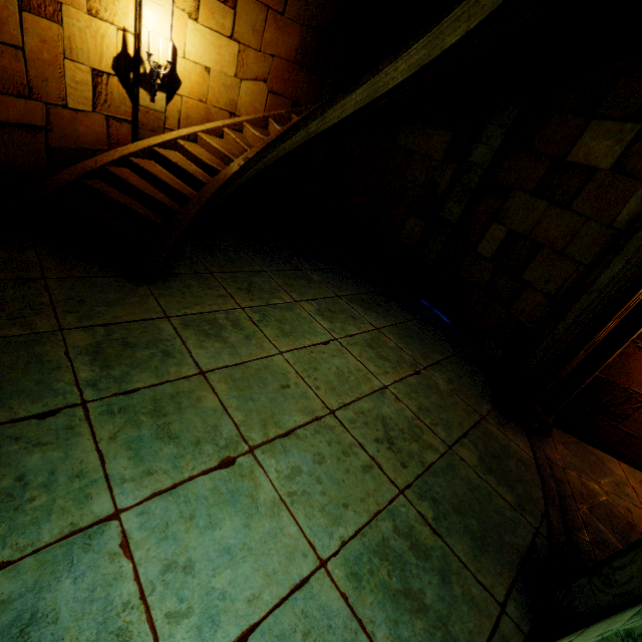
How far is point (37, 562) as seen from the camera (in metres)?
2.00

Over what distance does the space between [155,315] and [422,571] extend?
4.06m

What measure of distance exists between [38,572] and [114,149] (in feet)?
21.0

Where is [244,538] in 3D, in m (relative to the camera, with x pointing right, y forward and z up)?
(-0.59, 2.48, -1.68)

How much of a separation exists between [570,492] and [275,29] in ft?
30.3

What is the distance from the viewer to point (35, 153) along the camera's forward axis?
198 inches

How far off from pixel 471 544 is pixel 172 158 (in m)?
7.04

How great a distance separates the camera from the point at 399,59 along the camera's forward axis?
4.54m

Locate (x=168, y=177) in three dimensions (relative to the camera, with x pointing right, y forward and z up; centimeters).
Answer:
(-269, 565, 253)

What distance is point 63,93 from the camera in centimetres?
500

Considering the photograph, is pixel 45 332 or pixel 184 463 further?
pixel 45 332

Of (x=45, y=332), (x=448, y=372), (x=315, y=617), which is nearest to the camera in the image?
(x=315, y=617)

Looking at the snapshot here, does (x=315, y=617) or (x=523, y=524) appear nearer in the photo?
(x=315, y=617)

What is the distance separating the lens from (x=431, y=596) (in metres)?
2.58

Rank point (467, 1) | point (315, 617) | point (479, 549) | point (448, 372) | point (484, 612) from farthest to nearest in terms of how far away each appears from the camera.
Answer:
point (448, 372), point (467, 1), point (479, 549), point (484, 612), point (315, 617)

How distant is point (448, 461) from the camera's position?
3834mm

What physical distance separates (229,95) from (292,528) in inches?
305

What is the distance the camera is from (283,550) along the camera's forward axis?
2496 millimetres

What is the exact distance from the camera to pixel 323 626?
2199 millimetres

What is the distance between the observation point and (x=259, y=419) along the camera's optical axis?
11.3 ft

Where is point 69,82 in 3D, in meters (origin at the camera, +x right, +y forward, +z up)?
(-3.91, 5.00, 3.71)

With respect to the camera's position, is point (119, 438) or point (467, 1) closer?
point (119, 438)

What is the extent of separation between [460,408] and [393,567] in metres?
2.70
